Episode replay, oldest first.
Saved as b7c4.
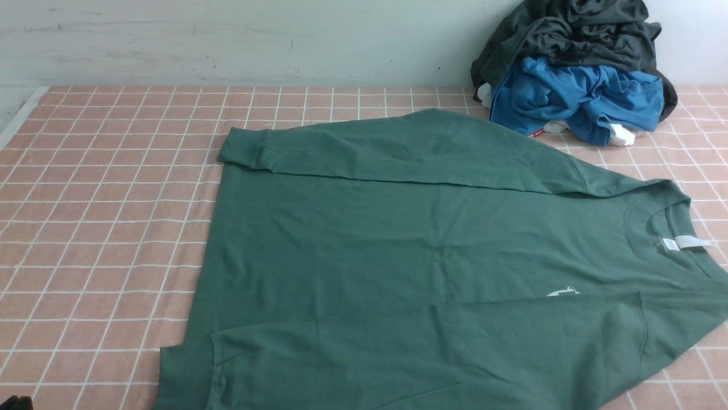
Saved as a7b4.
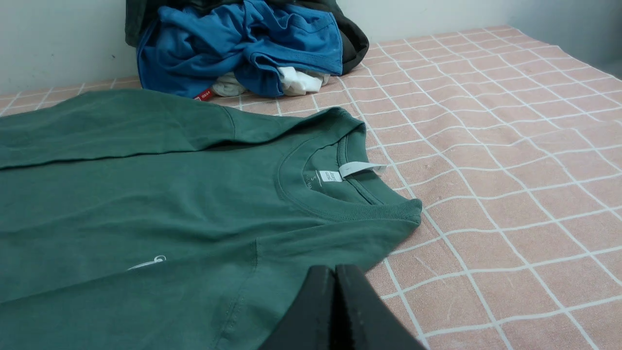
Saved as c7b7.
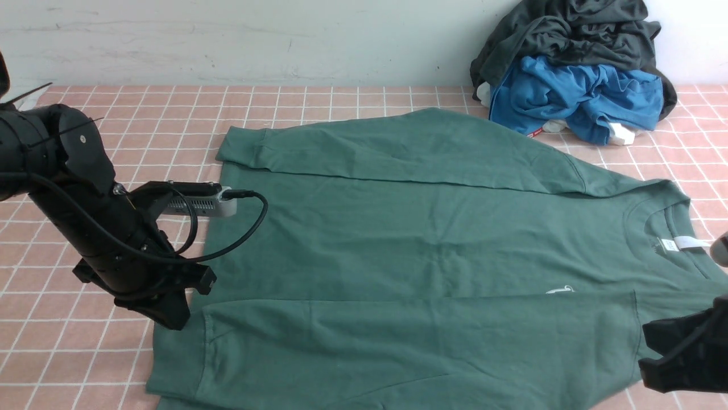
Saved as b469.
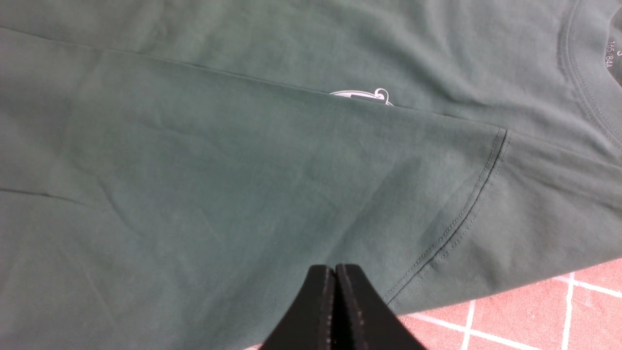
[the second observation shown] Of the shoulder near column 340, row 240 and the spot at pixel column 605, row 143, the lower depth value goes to the shoulder near column 340, row 240.
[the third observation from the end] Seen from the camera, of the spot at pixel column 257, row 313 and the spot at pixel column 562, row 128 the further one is the spot at pixel column 562, row 128.
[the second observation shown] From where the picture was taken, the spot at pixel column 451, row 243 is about 35 cm away.
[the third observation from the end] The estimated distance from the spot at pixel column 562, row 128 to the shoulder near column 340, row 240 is 31 cm.
